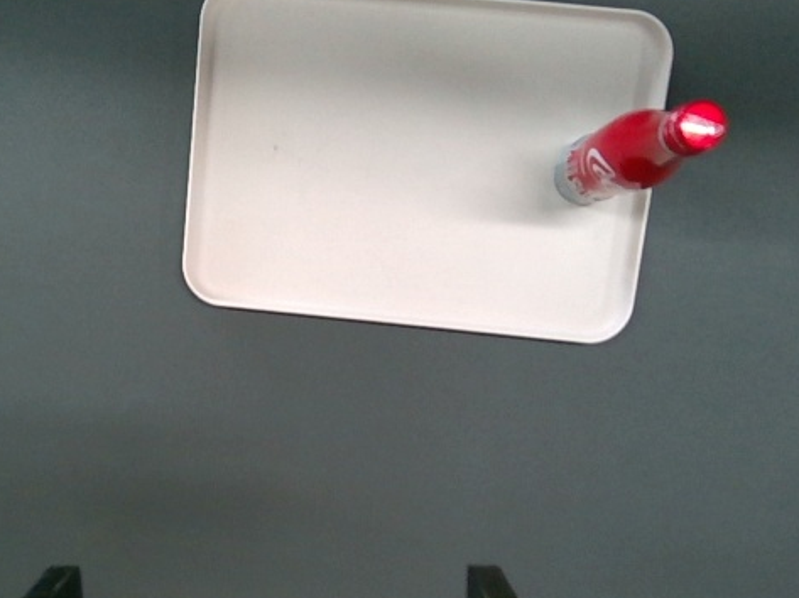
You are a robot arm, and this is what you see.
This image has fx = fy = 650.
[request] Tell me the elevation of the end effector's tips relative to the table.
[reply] 41.2 centimetres
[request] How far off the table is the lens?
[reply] 55.7 centimetres
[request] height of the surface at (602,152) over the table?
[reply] 10.6 centimetres
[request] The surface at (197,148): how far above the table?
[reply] 0.0 centimetres
